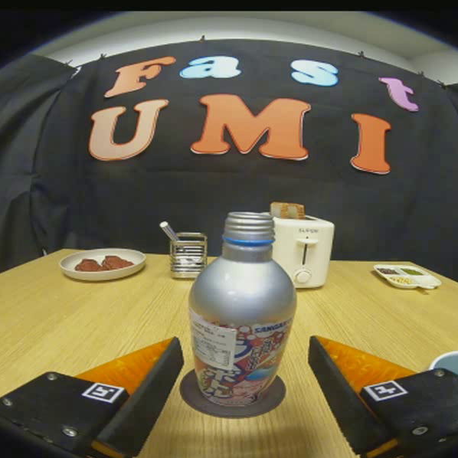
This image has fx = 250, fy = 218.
Camera directions only: what left/right, up/down and forward/back move takes the round dark coaster at (234, 411) to the silver aluminium bottle at (241, 307)?
Answer: Right 0.005 m, up 0.114 m and back 0.035 m
Suppose the fingers open to 0.03 m. Is the silver aluminium bottle too wide to slip between them? Write 1 for yes and 0 for no.
Answer: 1
